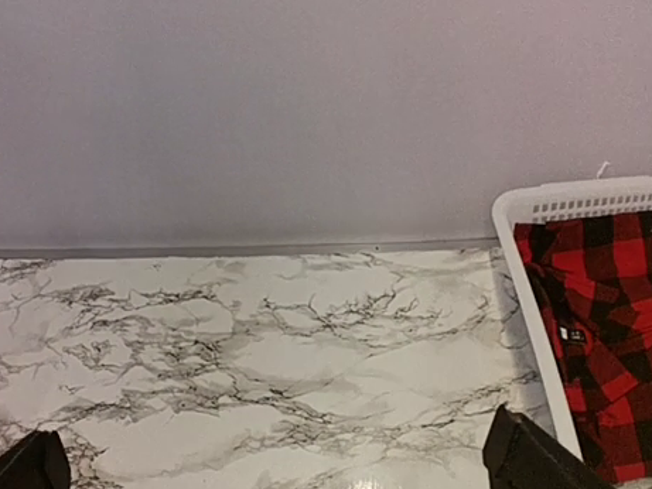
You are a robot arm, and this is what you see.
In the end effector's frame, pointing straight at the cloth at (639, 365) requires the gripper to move down.
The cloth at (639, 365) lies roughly 0.430 meters from the fingertips.
